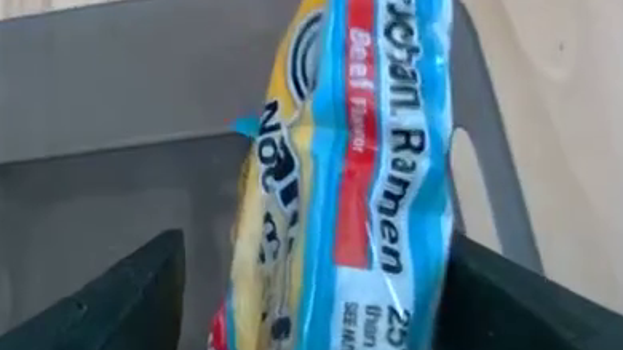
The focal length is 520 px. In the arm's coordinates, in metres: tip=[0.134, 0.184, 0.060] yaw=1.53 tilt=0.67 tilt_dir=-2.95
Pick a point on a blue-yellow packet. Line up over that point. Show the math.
Blue-yellow packet: pixel (353, 149)
Spot straight below the gripper: (296, 252)
Error right in the picture ~ 0.012 m
Error up in the picture ~ 0.011 m
Picture right, in the arm's axes = (cos(yaw), sin(yaw)) = (cos(1.53), sin(1.53)) = (0.041, 0.999)
Picture up, in the arm's axes = (-sin(yaw), cos(yaw)) = (-0.999, 0.041)
Move = error right * picture right + error up * picture up = 0.012 * (0.041, 0.999) + 0.011 * (-0.999, 0.041) = (-0.010, 0.012) m
New position = tip + move = (0.134, 0.184) + (-0.010, 0.012) = (0.124, 0.196) m
Length of the move = sqrt((-0.010)**2 + 0.012**2) = 0.016 m
Lined up before moving (within 0.02 m)? 0.016 < 0.02, so yes
